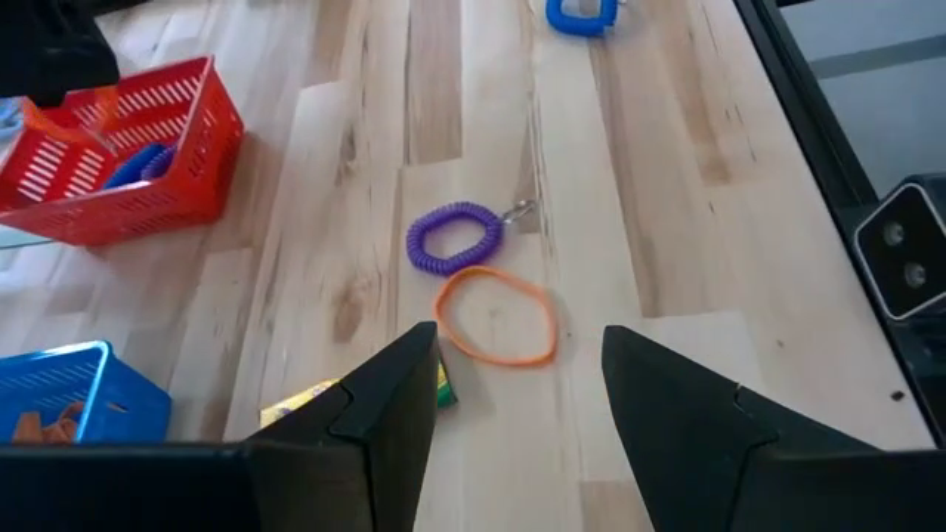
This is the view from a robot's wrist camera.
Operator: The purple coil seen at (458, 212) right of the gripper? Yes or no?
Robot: no
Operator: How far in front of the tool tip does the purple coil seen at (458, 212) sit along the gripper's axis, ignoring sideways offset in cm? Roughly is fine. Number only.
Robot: 18
